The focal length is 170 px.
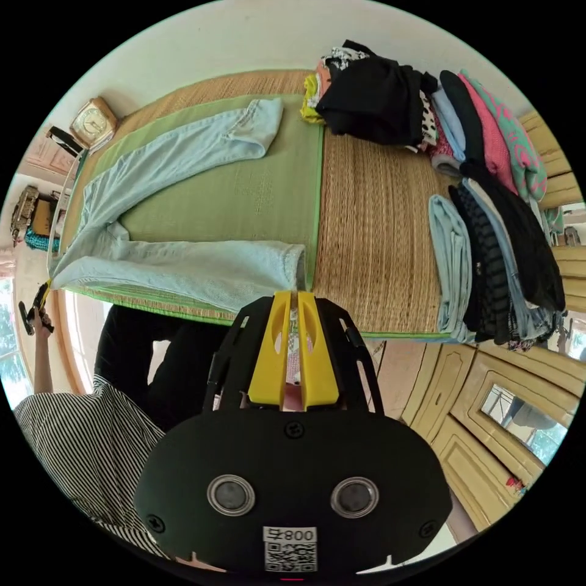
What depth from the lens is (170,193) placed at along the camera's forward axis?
31.3 cm

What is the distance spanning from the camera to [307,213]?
1.013 feet

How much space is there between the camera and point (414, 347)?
83.1 centimetres

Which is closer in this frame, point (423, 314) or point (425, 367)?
point (423, 314)

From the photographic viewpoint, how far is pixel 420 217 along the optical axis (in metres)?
0.300

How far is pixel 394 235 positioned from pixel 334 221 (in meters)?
0.134

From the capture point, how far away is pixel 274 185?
0.306 meters

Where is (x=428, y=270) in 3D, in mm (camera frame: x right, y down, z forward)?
(307, -59, 309)

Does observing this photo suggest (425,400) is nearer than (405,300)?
No

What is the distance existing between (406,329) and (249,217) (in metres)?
0.404

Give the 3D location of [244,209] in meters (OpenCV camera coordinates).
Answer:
(-0.096, -0.176, 0.310)

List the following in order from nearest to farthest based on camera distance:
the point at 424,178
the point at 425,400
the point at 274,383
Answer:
the point at 274,383, the point at 424,178, the point at 425,400

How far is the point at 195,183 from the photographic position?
309 millimetres

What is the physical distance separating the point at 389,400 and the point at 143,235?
55.72 inches

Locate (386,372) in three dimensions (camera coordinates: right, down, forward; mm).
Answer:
(553, 447, 856)

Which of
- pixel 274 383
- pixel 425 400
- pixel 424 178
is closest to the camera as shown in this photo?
pixel 274 383

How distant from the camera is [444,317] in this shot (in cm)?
29.4

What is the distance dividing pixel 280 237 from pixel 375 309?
235mm

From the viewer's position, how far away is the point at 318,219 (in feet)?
1.014

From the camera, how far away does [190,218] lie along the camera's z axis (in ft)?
1.028

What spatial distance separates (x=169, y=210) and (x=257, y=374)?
44.4 centimetres

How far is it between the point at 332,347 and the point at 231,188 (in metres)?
0.373

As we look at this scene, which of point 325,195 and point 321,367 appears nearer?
point 321,367
